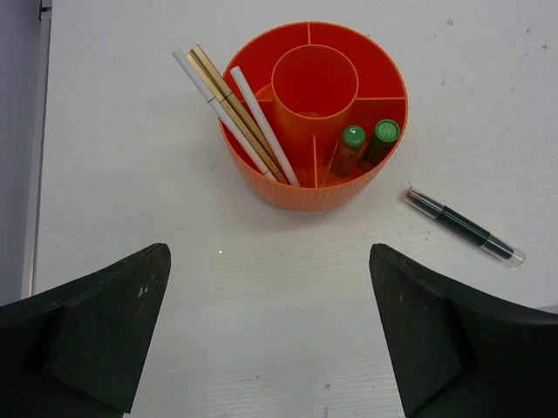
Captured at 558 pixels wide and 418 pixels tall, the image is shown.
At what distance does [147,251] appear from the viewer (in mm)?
130

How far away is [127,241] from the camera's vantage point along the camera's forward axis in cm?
33.5

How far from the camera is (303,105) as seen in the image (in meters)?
0.298

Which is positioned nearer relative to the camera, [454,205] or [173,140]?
[454,205]

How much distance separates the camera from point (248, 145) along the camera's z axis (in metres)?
0.272

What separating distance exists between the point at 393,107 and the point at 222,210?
183 millimetres

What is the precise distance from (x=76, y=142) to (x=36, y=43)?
0.171 meters

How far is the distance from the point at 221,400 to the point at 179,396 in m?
0.038

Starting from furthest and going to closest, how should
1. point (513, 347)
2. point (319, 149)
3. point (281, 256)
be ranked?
1. point (281, 256)
2. point (319, 149)
3. point (513, 347)

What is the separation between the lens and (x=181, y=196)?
0.346 m

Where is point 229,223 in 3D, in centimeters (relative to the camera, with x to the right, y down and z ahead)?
(-5.1, 1.0, 33.8)

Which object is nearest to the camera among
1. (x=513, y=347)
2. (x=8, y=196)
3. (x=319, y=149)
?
(x=513, y=347)

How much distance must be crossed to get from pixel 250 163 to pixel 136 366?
197 millimetres

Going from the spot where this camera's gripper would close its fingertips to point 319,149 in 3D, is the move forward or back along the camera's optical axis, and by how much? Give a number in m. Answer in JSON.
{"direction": "forward", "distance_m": 0.122}

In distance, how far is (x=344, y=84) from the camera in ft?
0.840

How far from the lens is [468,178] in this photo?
0.345 m

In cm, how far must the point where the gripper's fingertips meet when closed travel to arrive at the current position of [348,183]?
11.7

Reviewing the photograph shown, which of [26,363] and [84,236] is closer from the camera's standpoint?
[26,363]

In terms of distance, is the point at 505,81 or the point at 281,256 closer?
the point at 281,256

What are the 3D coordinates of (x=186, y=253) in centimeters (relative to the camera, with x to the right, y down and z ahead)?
(-9.3, 3.9, 33.1)

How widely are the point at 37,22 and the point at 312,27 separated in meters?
0.379

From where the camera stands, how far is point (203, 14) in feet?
1.322

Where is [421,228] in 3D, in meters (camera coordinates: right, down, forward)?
(0.137, 0.015, 0.333)

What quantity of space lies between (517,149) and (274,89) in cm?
27.8

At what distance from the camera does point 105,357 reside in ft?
0.313

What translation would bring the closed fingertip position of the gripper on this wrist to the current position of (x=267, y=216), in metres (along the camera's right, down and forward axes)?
(-0.008, -0.013, 0.190)

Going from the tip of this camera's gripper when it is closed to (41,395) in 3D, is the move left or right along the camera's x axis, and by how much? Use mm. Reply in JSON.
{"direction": "left", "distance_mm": 45}
